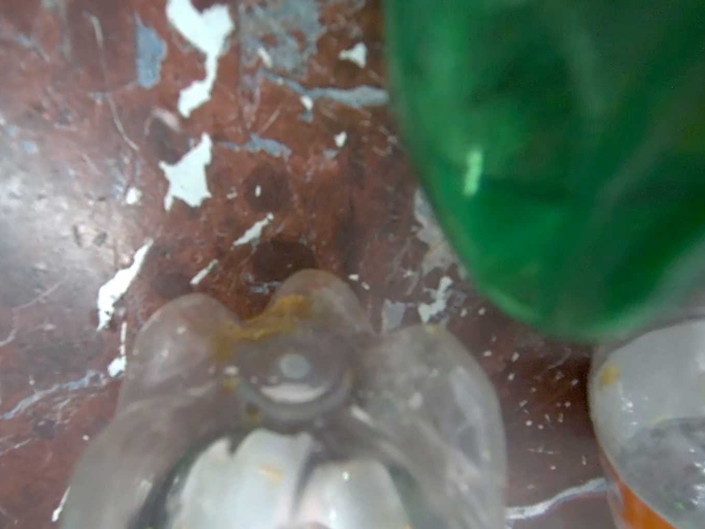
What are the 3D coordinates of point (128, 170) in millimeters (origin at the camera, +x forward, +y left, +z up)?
(60, 43, 17)

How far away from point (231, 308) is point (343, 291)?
0.087ft

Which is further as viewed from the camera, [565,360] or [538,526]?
[538,526]

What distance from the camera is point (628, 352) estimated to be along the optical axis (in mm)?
99

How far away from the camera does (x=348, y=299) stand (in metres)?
0.084

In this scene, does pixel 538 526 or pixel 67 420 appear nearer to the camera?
pixel 67 420

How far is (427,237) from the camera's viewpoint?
0.284ft

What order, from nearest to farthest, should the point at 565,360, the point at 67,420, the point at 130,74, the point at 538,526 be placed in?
1. the point at 130,74
2. the point at 67,420
3. the point at 565,360
4. the point at 538,526

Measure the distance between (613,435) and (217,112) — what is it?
0.117 m

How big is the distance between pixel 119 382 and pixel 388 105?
86 millimetres

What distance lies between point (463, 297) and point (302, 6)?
0.072 m

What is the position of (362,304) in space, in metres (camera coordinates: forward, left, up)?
(0.089, -0.002, -0.010)

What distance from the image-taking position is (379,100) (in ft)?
0.233

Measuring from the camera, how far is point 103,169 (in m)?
0.059

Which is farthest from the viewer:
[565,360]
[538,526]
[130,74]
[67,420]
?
[538,526]

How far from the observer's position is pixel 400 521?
66mm

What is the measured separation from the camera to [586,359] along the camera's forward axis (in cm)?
12.0

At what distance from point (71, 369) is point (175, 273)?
35 millimetres

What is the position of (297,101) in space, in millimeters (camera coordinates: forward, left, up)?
(66, 11, 29)

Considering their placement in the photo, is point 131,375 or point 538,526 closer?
point 131,375

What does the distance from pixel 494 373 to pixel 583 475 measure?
72 millimetres

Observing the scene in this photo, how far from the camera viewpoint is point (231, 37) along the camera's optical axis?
0.192 feet

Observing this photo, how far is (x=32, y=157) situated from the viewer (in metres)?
0.054
